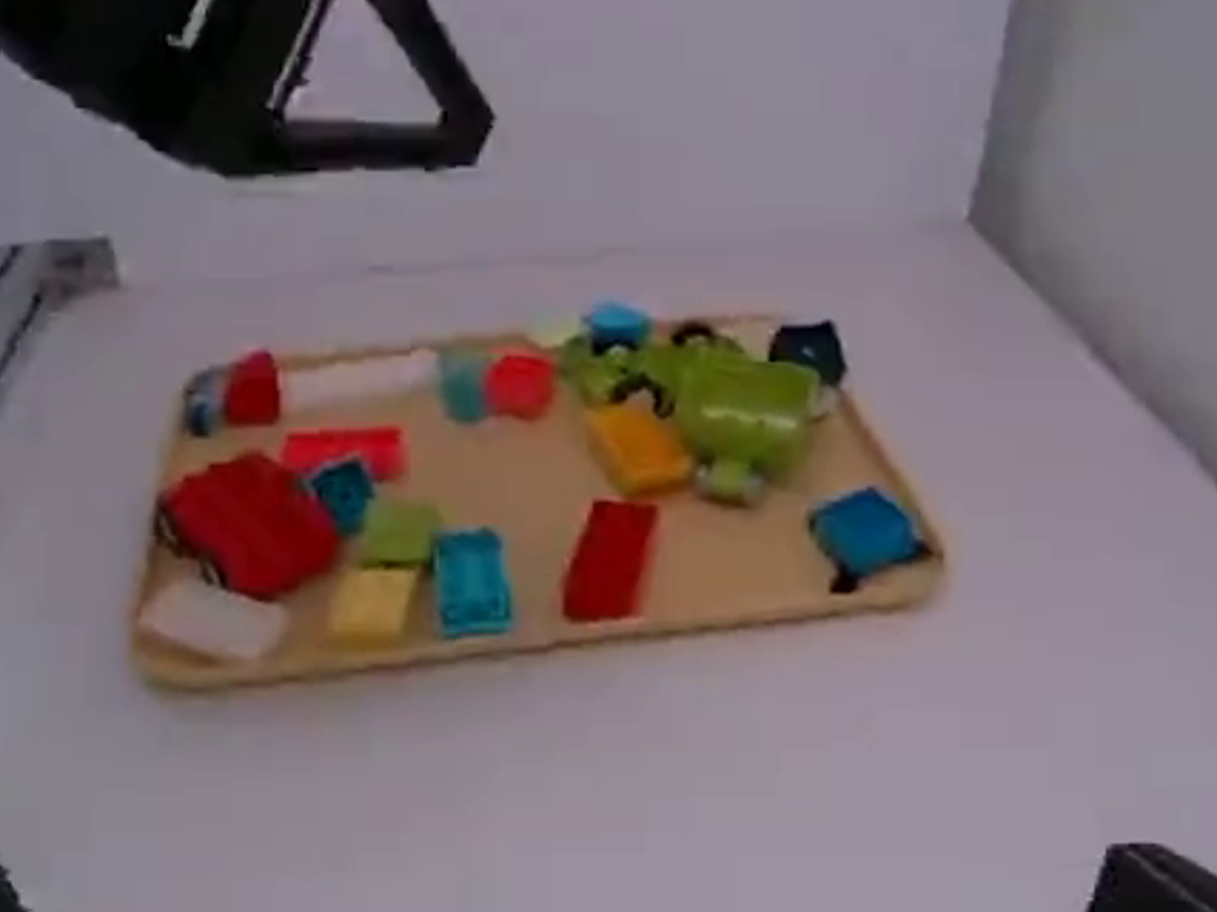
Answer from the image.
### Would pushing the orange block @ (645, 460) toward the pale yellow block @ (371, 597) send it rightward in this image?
no

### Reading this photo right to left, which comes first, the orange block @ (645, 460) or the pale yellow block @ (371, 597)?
the orange block

